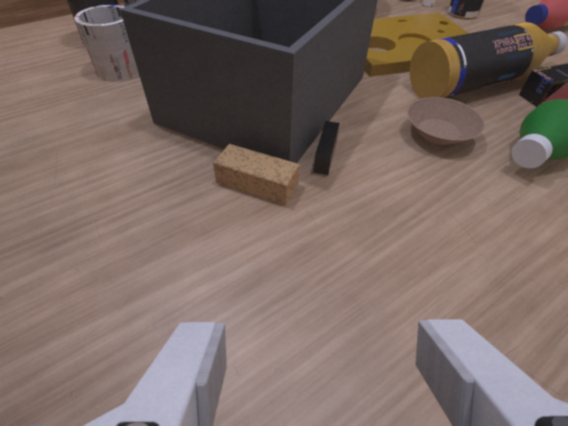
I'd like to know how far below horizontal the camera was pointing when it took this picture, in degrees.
48
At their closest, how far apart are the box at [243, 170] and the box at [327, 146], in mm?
22
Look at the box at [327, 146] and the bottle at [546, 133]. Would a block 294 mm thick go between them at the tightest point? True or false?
False
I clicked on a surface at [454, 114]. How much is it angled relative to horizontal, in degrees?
45
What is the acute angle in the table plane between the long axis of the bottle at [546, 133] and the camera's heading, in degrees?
48
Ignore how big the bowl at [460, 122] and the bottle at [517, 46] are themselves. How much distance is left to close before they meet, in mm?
10
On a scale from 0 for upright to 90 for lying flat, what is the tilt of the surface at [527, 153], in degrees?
0
